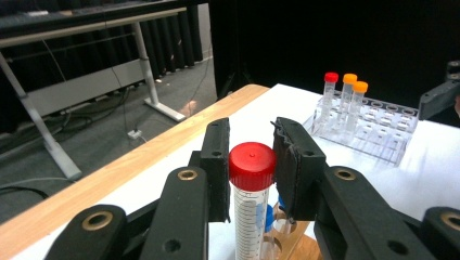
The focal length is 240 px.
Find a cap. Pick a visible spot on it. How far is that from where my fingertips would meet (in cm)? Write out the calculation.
Where the fingertips would meet: at (251, 144), depth ≈ 11.2 cm
Cap: at (251, 156), depth ≈ 8.9 cm
Ahead = object depth − fingertip depth = 8.9 − 11.2 = -2.3 cm
Right of the fingertips ≈ -0.2 cm
Down from the fingertips ≈ 0.3 cm
Total distance = √(ahead² + right² + down²) = √((-2.3)² + (-0.2)² + 0.3²) = 2.3 cm
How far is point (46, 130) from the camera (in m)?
1.389
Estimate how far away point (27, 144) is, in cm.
157.1
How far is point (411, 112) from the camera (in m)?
0.392
